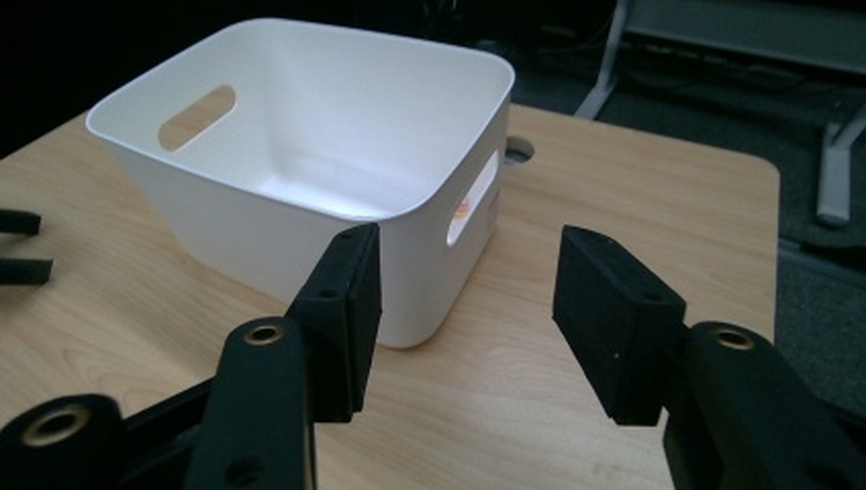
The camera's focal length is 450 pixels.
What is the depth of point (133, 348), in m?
0.344
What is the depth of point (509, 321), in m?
0.339
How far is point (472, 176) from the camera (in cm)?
26.8
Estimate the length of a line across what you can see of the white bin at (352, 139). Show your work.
Real span ≈ 22.0 cm
Edge pixels: (243, 280), (352, 30)
Span in the image = sqrt((352 - 243)^2 + (280 - 30)^2) = 273 px
